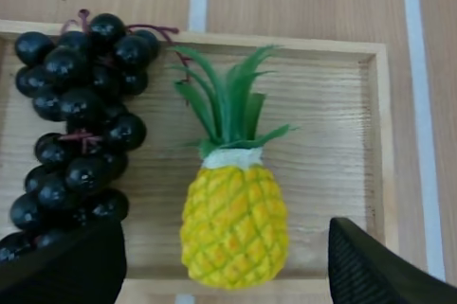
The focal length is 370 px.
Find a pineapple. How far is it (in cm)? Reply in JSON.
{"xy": [234, 236], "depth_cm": 17.3}
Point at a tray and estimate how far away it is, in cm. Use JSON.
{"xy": [327, 89], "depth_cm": 25.5}
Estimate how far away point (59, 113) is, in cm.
17.9
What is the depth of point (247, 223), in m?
0.176
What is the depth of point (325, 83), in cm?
25.6
